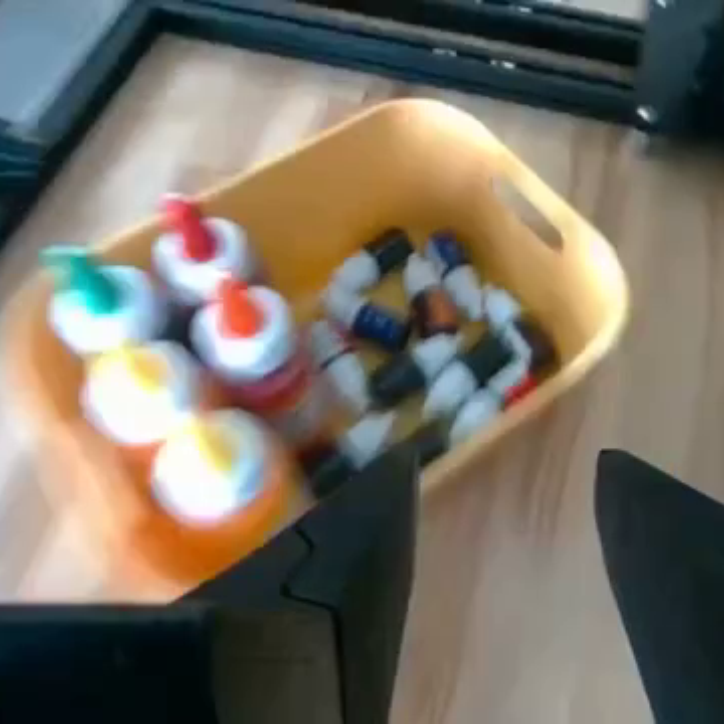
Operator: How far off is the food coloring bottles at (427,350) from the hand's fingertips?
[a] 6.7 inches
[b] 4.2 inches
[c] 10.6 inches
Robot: a
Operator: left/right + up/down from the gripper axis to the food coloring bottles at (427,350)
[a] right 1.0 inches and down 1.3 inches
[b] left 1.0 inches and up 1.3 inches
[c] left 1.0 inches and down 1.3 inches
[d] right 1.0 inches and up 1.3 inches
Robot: c
